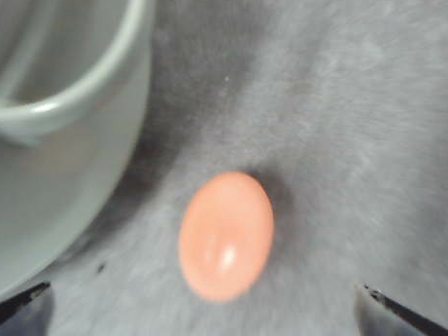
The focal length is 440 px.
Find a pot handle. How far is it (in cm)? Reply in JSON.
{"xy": [21, 124], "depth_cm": 12.3}
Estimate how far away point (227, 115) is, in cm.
23.8
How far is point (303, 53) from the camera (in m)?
0.24
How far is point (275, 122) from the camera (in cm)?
23.3
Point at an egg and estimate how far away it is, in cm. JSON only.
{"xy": [226, 230], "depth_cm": 19.2}
